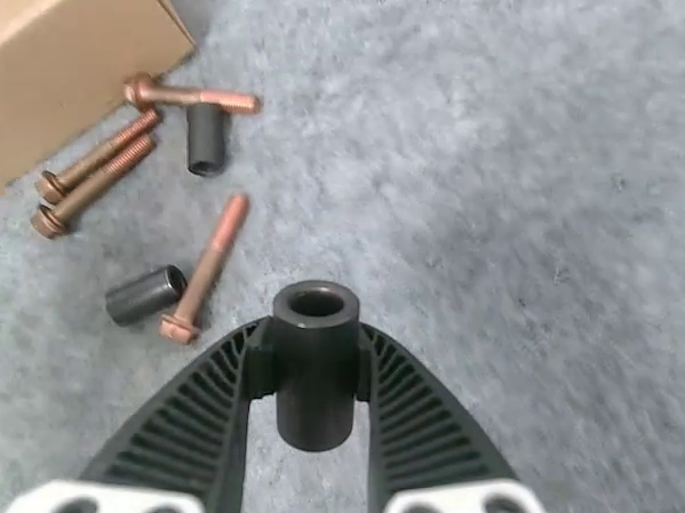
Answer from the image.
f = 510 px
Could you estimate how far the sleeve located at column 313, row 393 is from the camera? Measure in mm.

approximately 120 mm

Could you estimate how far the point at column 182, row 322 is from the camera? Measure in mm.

approximately 230 mm

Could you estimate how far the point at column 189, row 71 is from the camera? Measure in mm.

approximately 289 mm

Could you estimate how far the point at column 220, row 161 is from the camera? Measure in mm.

approximately 255 mm

